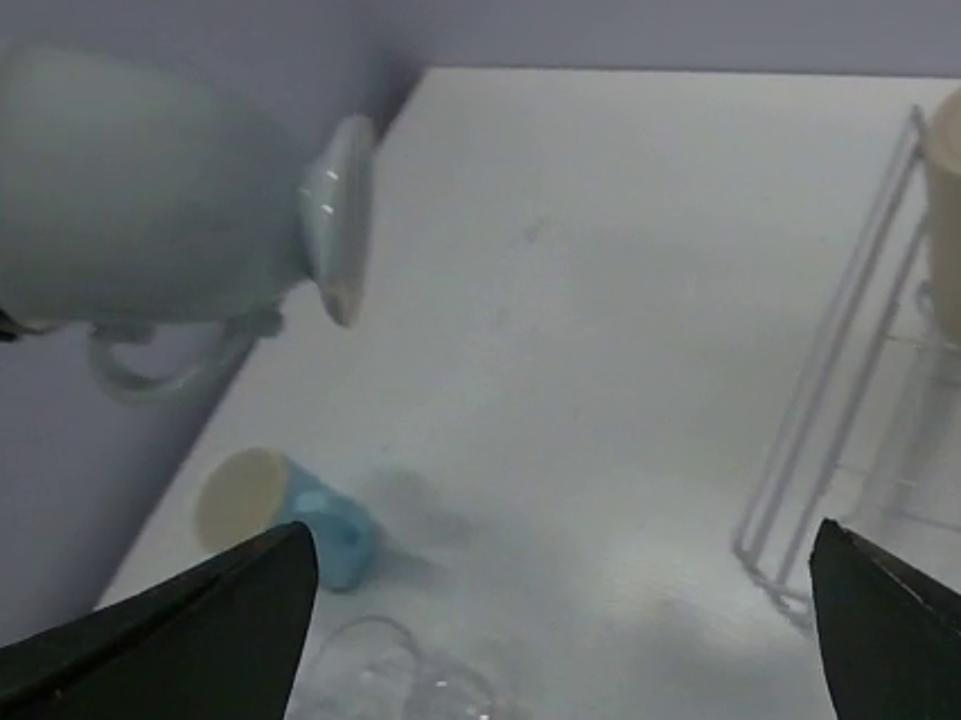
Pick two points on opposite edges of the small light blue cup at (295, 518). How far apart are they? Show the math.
Actual size ≈ 12.4 cm
Opposite edges: (204, 488), (375, 544)
Apparent size = √((375 − 204)² + (544 − 488)²) = 180 px
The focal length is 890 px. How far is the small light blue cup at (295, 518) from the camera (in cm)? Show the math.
Depth = focal length × actual size ÷ apparent size = 890 × 12.4 ÷ 180 = 61.3 cm
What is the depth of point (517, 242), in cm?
74.1
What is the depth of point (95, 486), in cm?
79.1
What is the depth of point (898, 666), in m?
0.107
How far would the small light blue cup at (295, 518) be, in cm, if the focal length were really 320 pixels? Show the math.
Depth = focal length × actual size ÷ apparent size = 320 × 12.4 ÷ 180 = 22.0 cm
